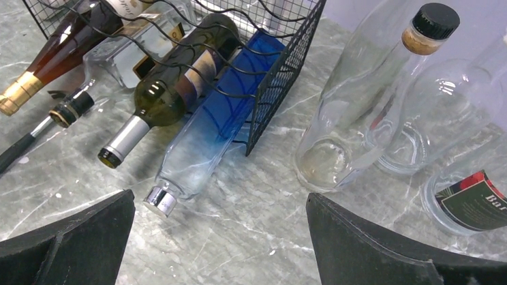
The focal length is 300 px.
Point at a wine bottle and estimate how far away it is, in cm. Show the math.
Location: (170, 90)
Opposite edges: (148, 73), (187, 110)
Apparent size = sqrt((187 - 148)**2 + (110 - 73)**2) = 54 px
Real size ~ 7.1 cm
Depth = focal length * real size / apparent size = 300 * 7.1 / 54 = 39.4 cm
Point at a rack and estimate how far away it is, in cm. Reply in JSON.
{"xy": [281, 16], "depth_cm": 44.5}
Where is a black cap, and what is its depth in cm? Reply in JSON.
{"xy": [436, 20], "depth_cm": 20.5}
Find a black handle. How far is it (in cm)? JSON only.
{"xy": [11, 155], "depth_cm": 40.2}
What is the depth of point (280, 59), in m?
0.33
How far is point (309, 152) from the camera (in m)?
0.38
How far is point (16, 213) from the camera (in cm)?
37.7
